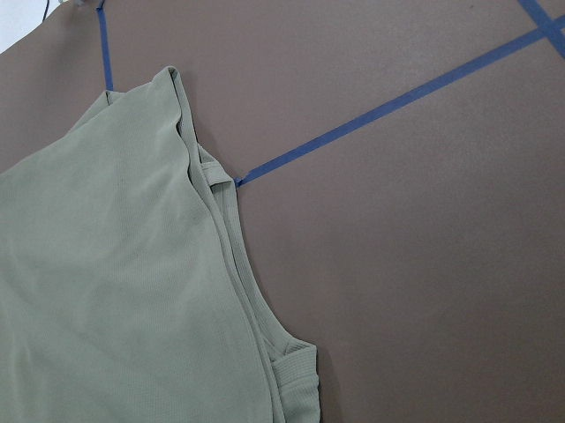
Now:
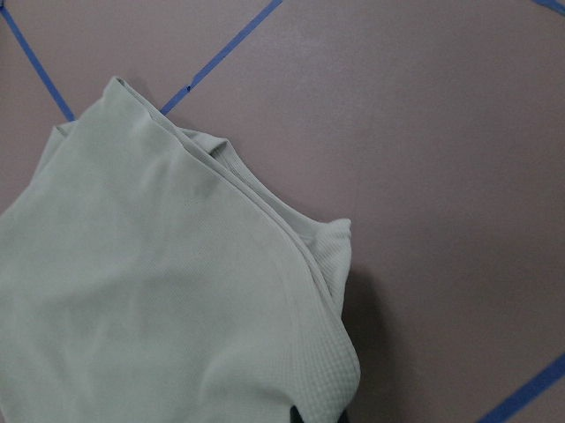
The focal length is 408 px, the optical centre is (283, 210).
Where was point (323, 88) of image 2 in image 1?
[387, 256]
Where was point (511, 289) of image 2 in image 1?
out of view
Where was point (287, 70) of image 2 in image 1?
[353, 212]
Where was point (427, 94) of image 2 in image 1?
[518, 332]
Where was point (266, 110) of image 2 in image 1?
[312, 251]
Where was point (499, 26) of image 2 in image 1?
out of view
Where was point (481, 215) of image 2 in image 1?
out of view
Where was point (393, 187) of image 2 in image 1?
out of view
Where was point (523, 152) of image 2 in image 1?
out of view
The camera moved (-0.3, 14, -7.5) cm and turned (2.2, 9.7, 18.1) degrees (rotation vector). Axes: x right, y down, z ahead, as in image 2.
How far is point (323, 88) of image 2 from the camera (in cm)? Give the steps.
Match in image 1: (387, 256)
Lens distortion: small
Corrected for the turn = (387, 256) rotated by (-2.2, -9.7, -18.1) degrees = (328, 247)
Shift in y = 247 − 88 = 159 px
Pixels from centre = 247 − 210 = 37 px
Depth = (focal length × move down − pixels from centre × move ahead) ÷ shift = (408 × 14 − 37 × (-7.5)) ÷ 159 = (5712 − (-277.5)) ÷ 159 = 5989.5 ÷ 159 = 37.7 cm
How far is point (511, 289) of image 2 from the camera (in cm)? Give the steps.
Match in image 1: out of view, so can't triangulate
Estimated depth ≈ 28.4 cm
